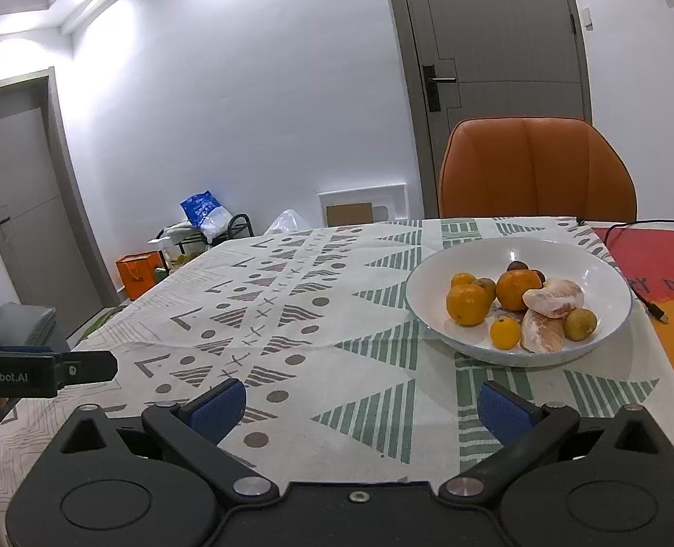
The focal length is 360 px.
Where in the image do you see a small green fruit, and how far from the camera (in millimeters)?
(581, 324), 227 millimeters

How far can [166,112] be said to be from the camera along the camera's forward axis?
186.3 centimetres

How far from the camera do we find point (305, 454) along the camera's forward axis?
21.1 centimetres

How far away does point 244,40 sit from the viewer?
5.144ft

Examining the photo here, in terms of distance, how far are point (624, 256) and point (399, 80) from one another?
4.672 ft

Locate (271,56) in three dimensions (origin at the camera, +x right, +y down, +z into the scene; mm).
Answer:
(-346, -1100, 1582)

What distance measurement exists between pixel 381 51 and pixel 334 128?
1.463 feet

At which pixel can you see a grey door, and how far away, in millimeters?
(505, 72), 1315 millimeters

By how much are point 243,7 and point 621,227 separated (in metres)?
1.939

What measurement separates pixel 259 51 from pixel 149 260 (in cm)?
150.4

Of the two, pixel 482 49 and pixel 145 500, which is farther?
pixel 482 49

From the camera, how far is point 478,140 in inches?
27.78

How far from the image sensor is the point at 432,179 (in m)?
1.641

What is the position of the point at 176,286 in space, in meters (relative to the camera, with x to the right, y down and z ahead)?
(-0.255, 0.017, 0.537)

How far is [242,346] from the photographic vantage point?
0.344 metres

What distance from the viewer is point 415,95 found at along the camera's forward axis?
4.906 feet

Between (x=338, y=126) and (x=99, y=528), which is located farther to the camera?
(x=338, y=126)

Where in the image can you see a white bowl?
(607, 286)

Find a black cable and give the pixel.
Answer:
[641, 295]

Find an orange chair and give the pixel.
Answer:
(536, 169)

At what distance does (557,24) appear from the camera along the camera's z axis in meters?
1.118

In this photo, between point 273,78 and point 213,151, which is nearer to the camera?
point 273,78
